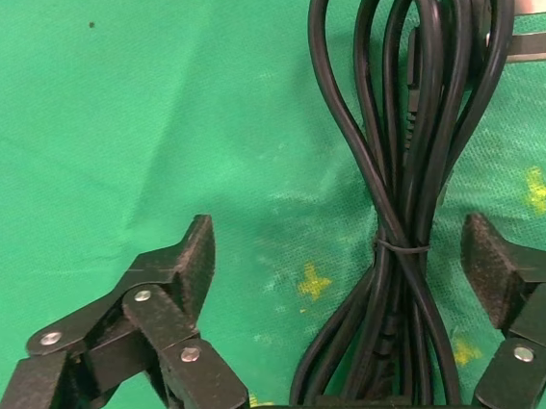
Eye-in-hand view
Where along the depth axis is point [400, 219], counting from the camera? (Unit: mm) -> About 133 mm
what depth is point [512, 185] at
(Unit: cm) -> About 14.1 cm
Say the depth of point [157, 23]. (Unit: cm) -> About 17.5 cm
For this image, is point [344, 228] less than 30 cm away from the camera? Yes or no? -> Yes
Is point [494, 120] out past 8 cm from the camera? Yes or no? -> Yes
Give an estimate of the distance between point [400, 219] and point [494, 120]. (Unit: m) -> About 0.051 m
